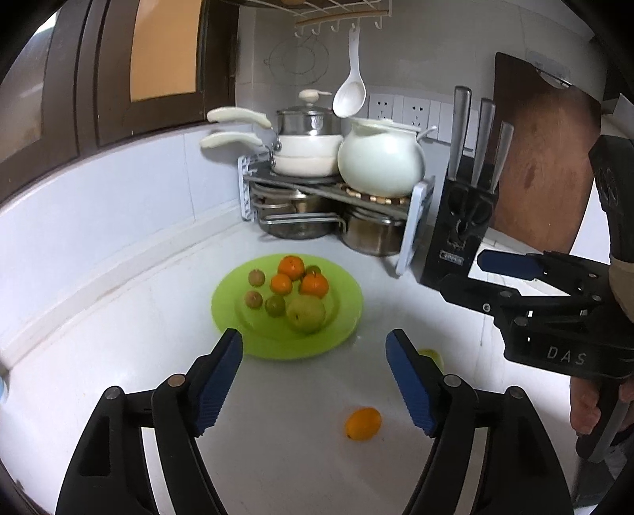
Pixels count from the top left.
If the black knife block seen at (455, 221) were slid straight toward the green pear seen at (306, 313), would it move right or left across the image?
left
If this image had been mistakenly mirrored left-to-right, on which side of the green pear seen at (306, 313) would the black knife block seen at (455, 221) appear, left or right?
left
